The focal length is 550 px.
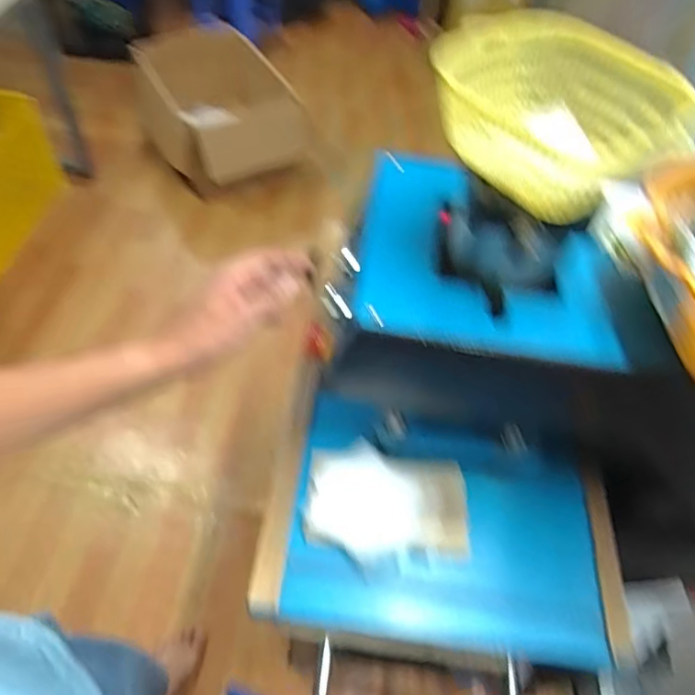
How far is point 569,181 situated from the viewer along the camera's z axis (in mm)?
368

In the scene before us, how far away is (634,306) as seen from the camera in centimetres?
51.1

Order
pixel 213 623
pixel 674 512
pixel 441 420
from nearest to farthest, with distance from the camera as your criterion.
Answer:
pixel 441 420 < pixel 674 512 < pixel 213 623

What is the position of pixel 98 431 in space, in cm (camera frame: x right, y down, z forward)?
(-70.5, 23.6, 156.9)

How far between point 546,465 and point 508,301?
0.248 m

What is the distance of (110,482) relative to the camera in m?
1.515

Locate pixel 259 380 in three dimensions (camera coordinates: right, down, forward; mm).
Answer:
(-246, 91, 1542)

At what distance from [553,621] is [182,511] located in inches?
42.37

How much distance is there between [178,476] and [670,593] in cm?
117.0

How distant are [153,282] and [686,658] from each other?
182.0 cm

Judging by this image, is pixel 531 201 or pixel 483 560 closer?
pixel 531 201

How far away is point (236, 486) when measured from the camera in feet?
5.105

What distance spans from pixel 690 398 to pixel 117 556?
1288 mm

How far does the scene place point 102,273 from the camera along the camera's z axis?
197.9 cm

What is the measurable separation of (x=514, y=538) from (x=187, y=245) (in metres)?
1.697

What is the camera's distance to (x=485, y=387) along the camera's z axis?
0.626 metres

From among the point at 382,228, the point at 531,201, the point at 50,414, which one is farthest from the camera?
the point at 382,228

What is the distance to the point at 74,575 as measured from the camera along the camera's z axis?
51.59 inches

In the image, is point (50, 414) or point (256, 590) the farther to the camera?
point (256, 590)

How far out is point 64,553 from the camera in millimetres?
1338

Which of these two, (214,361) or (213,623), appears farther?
(214,361)

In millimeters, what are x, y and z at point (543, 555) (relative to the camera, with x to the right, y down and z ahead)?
(219, 233, 622)

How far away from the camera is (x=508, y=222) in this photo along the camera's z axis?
44.5cm
